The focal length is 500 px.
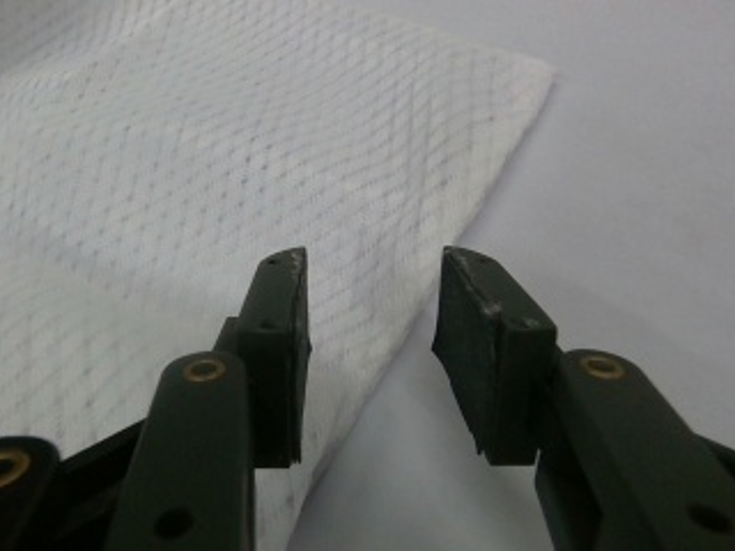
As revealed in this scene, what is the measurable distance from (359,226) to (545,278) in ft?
0.171

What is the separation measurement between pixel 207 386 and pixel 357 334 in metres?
0.069

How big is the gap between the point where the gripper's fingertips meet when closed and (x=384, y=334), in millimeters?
19

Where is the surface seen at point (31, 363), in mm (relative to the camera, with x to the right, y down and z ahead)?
(-88, 23, 126)

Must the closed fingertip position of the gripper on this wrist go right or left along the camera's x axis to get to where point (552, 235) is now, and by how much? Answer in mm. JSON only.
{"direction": "right", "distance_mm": 46}

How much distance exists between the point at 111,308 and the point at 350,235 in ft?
0.242

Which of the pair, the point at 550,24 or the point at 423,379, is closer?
the point at 423,379

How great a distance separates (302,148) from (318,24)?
61 millimetres

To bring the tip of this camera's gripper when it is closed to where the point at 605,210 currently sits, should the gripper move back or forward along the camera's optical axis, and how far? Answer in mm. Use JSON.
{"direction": "forward", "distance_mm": 26}

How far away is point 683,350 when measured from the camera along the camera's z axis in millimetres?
120

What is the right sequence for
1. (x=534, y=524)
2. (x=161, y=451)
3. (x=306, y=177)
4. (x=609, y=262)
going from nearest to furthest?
(x=161, y=451), (x=534, y=524), (x=609, y=262), (x=306, y=177)

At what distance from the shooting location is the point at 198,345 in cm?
12.5

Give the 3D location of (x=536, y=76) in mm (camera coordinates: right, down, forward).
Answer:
(53, -63, 160)

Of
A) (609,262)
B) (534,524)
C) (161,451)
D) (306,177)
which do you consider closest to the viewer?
(161,451)

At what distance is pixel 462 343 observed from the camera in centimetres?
8.8

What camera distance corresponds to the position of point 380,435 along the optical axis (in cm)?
12.2

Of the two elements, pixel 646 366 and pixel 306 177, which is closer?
pixel 646 366

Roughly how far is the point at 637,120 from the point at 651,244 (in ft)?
0.138

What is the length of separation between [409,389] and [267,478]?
0.041 m

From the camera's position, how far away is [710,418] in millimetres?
113

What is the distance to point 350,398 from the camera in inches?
4.87

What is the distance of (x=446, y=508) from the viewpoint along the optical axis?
11.4 cm

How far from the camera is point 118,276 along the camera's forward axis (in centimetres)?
14.8

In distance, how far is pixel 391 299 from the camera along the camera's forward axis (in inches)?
5.24

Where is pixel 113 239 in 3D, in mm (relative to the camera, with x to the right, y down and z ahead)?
(-80, -11, 153)

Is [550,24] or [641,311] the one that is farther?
[550,24]

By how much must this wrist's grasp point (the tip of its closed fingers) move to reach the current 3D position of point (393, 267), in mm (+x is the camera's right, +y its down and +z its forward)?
(3, -9, 23)
